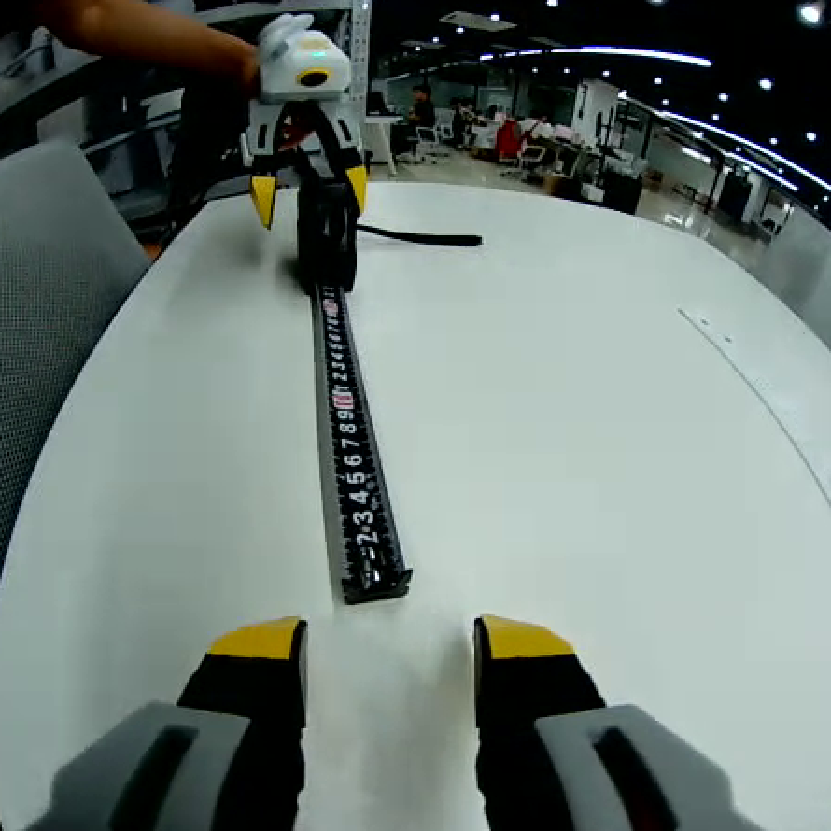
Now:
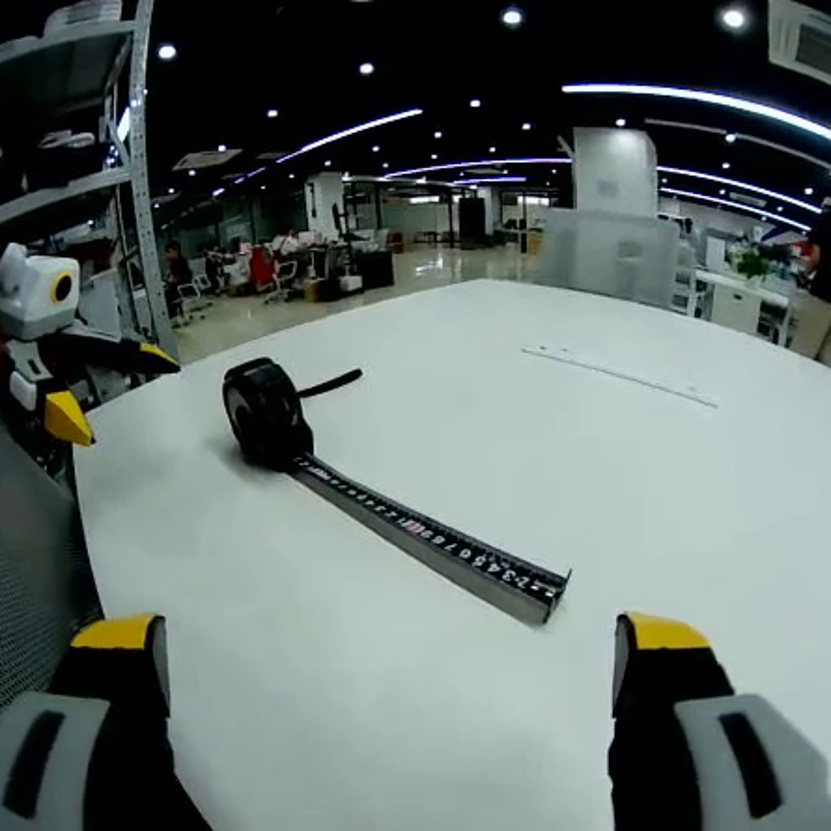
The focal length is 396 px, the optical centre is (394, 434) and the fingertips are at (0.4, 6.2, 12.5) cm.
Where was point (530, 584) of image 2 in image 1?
[369, 546]
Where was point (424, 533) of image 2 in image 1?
[345, 412]
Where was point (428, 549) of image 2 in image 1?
[329, 431]
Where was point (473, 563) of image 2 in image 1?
[348, 474]
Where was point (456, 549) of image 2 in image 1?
[351, 449]
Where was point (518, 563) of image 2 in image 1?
[385, 512]
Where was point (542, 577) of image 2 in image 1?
[388, 551]
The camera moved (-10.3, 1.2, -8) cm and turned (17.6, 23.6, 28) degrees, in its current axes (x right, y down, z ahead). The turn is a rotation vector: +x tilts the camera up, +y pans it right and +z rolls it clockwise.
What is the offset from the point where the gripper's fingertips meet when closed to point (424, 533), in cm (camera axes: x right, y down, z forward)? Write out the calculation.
In image 1: (345, 412)
Lens distortion: small
With the camera's turn undone = (345, 412) rotated by (-17.6, -23.6, -28) degrees = (186, 616)
Parallax in x = 186 - 424 = -238 px
Pixels from centre = 186 - 394 = -208 px
Depth = (focal length × move right - pixels from centre × move ahead) / parallax = (396 × (-10.3) - (-208) × (-8)) / (-238) = (-4078.8 - 1664) / (-238) = -5742.8 / (-238) = 24.1 cm
Right of the camera = (x - centre x) × depth / focal length = (424 - 394) × 24.1 / 396 = 1.8 cm
Down from the camera = (y - centre y) × depth / focal length = (533 - 434) × 24.1 / 396 = 6.0 cm
From the fingertips = (right, down, depth) - fingertips = (1.8, 6.0, 24.1) - (0.4, 6.2, 12.5) = (1.4, -0.2, 11.6) cm
Would the fingertips close on that exact spot? no
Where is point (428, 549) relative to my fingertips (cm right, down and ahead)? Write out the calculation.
In image 1: (329, 431)
Lens distortion: small
With the camera's turn undone = (329, 431) rotated by (-17.6, -23.6, -28) degrees = (175, 650)
Parallax in x = 175 - 428 = -253 px
Pixels from centre = 175 - 394 = -219 px
Depth = (focal length × move right - pixels from centre × move ahead) / parallax = (396 × (-10.3) - (-219) × (-8)) / (-253) = (-4078.8 - 1752) / (-253) = -5830.8 / (-253) = 23.0 cm
Right of the camera ≈ 2.0 cm
Down from the camera ≈ 6.9 cm
From the fingertips = (right, down, depth) - fingertips = (2.0, 6.9, 23.0) - (0.4, 6.2, 12.5) = (1.6, 0.7, 10.5) cm
Would the fingertips close on that exact spot? no
